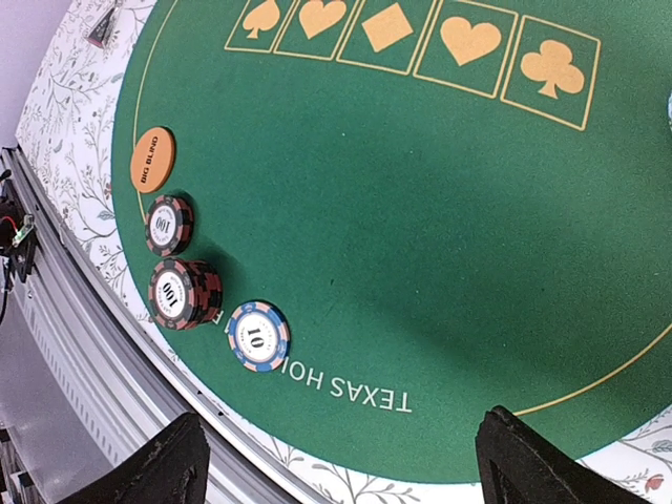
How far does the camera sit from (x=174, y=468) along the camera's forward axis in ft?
0.244

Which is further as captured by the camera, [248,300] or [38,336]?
[38,336]

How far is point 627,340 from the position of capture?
12.2cm

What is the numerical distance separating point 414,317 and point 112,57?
0.367 meters

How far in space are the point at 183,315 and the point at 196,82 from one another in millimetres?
159

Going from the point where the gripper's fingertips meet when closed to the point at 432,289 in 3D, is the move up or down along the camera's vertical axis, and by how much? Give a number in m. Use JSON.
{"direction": "up", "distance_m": 0.035}

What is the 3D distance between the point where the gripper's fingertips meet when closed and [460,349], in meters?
0.081

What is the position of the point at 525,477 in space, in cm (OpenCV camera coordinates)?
(4.6, 5.5, 6.7)

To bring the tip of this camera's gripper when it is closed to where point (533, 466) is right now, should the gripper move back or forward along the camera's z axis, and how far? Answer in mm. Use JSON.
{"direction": "back", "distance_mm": 31}

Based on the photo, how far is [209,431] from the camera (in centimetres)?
23.5

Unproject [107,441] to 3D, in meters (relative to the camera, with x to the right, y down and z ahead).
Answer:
(-0.222, 0.185, 0.262)

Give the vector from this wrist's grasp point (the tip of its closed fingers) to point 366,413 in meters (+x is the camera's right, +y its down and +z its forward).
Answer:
(0.013, 0.030, 0.075)

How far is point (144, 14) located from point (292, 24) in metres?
0.198

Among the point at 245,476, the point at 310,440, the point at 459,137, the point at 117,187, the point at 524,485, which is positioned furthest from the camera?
the point at 117,187

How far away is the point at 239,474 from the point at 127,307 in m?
0.151

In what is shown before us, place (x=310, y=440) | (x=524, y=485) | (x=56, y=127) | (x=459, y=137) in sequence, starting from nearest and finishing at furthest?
1. (x=524, y=485)
2. (x=459, y=137)
3. (x=310, y=440)
4. (x=56, y=127)

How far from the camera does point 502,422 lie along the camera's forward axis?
82 millimetres

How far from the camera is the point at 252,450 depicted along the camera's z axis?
0.707 ft

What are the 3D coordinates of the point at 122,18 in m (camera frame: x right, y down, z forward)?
(-0.231, -0.249, 0.280)

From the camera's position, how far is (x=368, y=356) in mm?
169

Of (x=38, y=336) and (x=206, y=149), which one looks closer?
(x=206, y=149)

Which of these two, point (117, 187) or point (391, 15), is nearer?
point (391, 15)

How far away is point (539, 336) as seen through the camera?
0.455ft

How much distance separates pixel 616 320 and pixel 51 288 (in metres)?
0.477

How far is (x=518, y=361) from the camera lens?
0.142 meters

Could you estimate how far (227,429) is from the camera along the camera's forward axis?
227 millimetres

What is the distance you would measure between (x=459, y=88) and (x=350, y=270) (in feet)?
0.341
